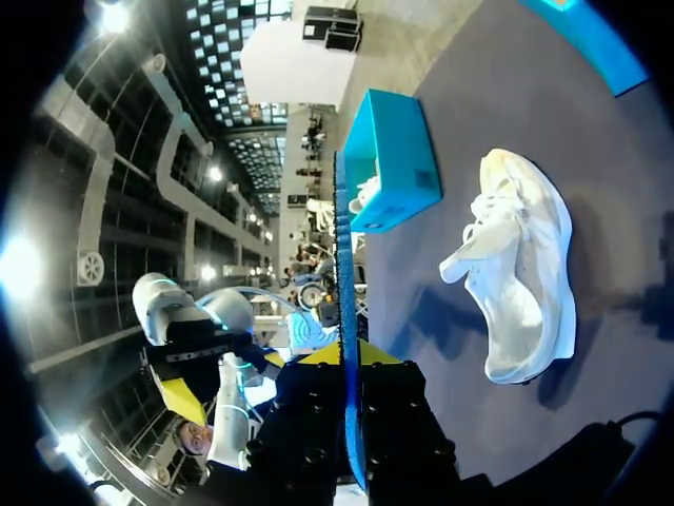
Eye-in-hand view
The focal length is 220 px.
(1) Is the camera more than 18 inches away from the spot at pixel (493,347)? Reply YES or NO.
Solution: NO
(2) Distance from the spot at pixel (274,134) to the spot at pixel (339,108) in inches?
Solution: 98.7
(3) Tell me how far it is between the spot at pixel (230,342) and the spot at pixel (493,347). Measure in inches.
Solution: 11.5
(4) Let me know the depth of the spot at pixel (274,134). Measure in inches.
Solution: 251.2
